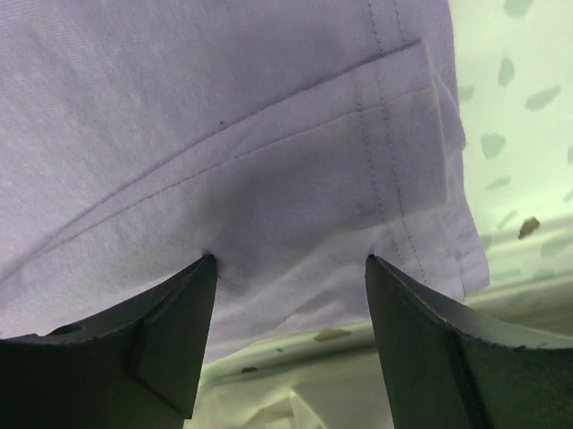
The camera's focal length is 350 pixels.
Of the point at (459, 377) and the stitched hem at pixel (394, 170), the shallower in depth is the point at (459, 377).
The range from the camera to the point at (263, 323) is 17.7 centimeters.
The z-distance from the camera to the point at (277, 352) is 20.6 centimeters.
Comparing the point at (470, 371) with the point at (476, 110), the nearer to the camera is the point at (470, 371).
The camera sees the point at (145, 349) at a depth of 7.8 centimeters.
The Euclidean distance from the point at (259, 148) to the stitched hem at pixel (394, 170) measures 4.9 centimeters.
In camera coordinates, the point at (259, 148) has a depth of 11.7 centimeters.
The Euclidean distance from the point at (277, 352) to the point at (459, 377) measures 15.5 centimeters.
